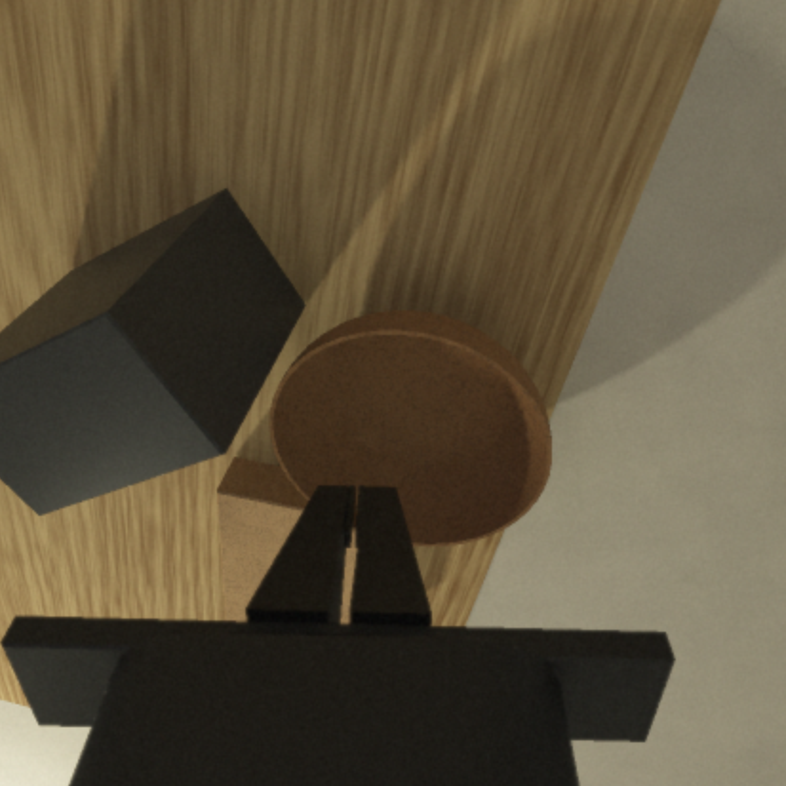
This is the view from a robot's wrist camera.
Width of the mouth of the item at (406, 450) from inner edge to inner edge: 9.5 centimeters
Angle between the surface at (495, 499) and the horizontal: 72 degrees
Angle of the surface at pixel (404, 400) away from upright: 90 degrees
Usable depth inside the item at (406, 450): 2.9 centimeters
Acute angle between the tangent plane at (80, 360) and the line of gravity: 90 degrees
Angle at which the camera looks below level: 51 degrees
